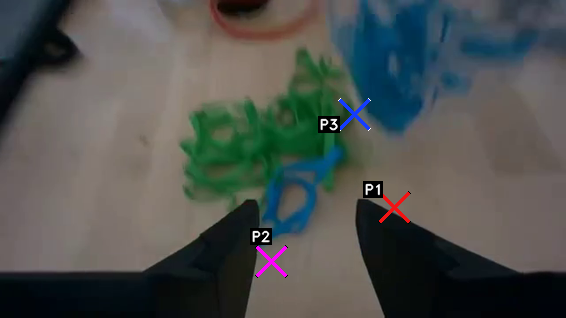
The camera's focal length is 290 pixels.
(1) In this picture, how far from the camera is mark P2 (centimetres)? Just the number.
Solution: 18.7
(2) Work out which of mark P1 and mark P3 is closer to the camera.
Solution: mark P1
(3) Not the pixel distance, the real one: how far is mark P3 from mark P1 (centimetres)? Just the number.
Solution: 8.3
